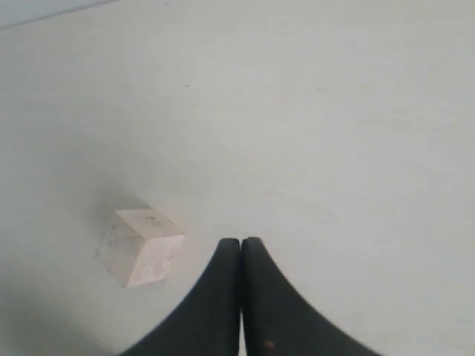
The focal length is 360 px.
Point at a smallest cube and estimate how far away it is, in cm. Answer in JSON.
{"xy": [137, 250], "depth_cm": 24.2}
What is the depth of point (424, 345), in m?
0.178
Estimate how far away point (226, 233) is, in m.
0.251
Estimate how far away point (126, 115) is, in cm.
32.5
